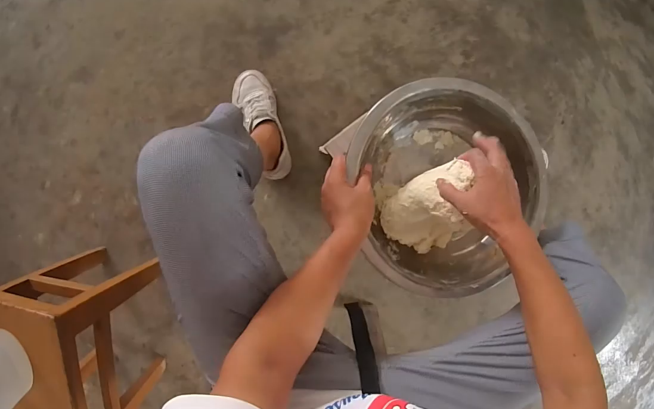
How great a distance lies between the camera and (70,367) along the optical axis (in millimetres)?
387

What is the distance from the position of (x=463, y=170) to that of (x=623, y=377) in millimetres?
1233

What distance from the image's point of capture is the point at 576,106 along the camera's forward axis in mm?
811

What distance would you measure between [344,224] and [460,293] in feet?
0.744

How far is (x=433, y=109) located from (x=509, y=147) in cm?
14.5

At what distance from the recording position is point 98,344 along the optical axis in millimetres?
502

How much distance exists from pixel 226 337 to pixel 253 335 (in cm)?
7.4

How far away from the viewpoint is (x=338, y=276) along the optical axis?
0.431 m

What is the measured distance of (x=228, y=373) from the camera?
304 millimetres

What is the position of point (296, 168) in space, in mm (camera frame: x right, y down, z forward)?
(-67, -81, 803)

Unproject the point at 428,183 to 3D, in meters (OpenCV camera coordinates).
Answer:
(0.143, -0.032, 0.505)

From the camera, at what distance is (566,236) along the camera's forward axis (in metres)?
0.541

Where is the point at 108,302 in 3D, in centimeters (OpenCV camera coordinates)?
(-36.4, 14.9, 51.3)

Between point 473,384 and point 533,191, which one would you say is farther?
point 533,191

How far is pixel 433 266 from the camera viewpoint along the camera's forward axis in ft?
1.941

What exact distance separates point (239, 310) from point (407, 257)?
328 mm

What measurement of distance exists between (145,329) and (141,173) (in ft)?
2.133

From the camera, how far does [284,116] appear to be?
797 mm

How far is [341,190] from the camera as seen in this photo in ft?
1.602
